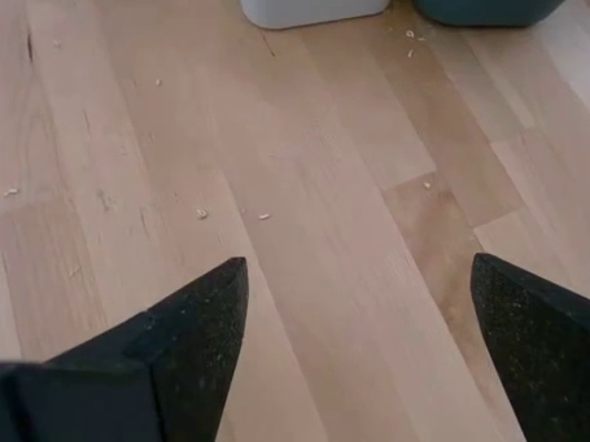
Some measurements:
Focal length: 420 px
| Hand cam up/down from the gripper's centerline for the white bin @ (284,0) | up |
| remaining stroke from the jaw tips to the white bin @ (284,0) | 0.239 m |
| wrist-cam vertical offset from the gripper axis to the teal bin @ (463,0) | 0.097 m up |
| gripper lateral delta to the teal bin @ (463,0) | 0.102 m right |
| TCP to the teal bin @ (463,0) along tool axis | 0.268 m |
| the white bin @ (284,0) side-to-side offset relative to the gripper | 0.037 m left |
